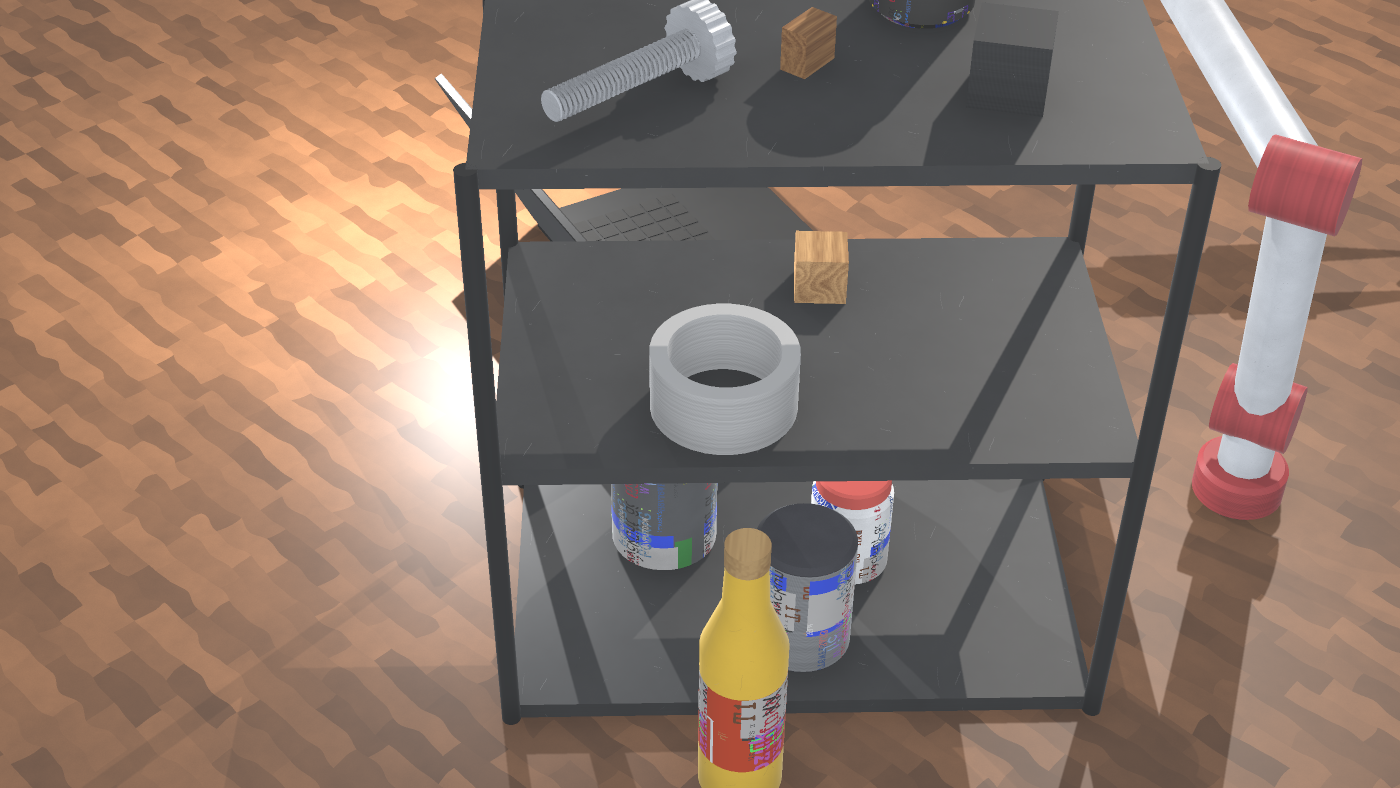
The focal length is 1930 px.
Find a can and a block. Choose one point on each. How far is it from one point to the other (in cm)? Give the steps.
Can: at (812, 581), depth ≈ 135.8 cm
Block: at (821, 267), depth ≈ 136.4 cm
Offset in the image plane ≈ 22.2 cm
Depth offset = 136.4 − 135.8 = 0.6 cm
Total distance = √(offset in the image plane² + depth offset²) = √(22.2² + 0.6²) = 22.2 cm
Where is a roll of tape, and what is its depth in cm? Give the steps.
Pixel: (724, 408)
Opposite edges: (650, 379), (798, 379)
Span in the image = 798 − 650 = 148 px
Real span ≈ 9.6 cm
Depth = focal length × real span ÷ span in the image = 1930 × 9.6 ÷ 148 = 125.2 cm
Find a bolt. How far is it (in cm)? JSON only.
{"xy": [683, 48], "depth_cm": 114.3}
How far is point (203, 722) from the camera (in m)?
1.403
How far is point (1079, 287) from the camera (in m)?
1.402
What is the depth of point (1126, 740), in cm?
139.8
